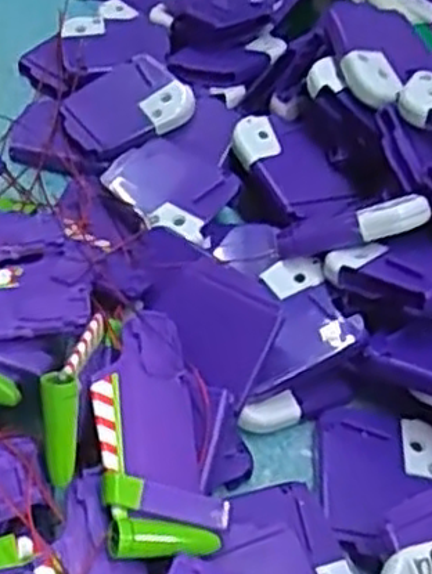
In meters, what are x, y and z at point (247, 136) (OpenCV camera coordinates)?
(0.015, -0.074, 0.428)

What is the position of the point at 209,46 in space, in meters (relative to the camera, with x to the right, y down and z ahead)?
(-0.004, -0.135, 0.487)

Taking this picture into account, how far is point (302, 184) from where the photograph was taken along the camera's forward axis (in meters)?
0.420

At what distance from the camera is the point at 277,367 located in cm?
35.6

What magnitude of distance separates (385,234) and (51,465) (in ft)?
0.542

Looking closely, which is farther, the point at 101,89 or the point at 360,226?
the point at 101,89

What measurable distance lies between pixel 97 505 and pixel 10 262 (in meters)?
0.112

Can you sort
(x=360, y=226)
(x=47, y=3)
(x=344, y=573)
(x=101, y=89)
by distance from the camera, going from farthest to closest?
1. (x=47, y=3)
2. (x=101, y=89)
3. (x=360, y=226)
4. (x=344, y=573)

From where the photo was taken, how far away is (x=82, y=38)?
1.589ft

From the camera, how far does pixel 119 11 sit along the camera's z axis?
1.697ft

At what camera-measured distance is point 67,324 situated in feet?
1.056

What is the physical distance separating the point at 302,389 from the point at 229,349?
0.041m

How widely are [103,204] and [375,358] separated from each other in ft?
0.488

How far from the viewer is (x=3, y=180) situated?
1.310 ft

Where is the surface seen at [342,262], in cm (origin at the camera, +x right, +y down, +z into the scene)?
(5.1, -1.1, 36.8)

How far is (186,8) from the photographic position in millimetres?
506

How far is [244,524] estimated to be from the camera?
0.313m

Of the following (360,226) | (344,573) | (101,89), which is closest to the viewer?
(344,573)

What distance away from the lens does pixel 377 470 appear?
35.7 centimetres

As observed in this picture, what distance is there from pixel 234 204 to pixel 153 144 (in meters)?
0.053

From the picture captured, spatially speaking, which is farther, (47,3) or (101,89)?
(47,3)

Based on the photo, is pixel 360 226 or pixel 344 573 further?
pixel 360 226

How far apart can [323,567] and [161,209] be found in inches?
6.74
